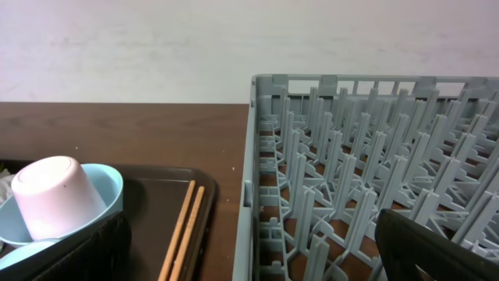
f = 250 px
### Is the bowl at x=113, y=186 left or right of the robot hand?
left

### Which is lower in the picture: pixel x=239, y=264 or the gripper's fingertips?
Pixel x=239, y=264

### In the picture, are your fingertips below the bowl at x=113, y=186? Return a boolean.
True

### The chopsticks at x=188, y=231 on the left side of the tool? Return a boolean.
True

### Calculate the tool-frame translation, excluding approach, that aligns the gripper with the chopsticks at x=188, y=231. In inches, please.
left by 2.7 and down by 5.6

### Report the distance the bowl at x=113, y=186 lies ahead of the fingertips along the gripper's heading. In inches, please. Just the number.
7.3

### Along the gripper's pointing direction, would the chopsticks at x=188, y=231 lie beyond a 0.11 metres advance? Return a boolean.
True

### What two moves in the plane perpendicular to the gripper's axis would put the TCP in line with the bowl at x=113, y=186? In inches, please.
left by 6.5 and down by 4.3

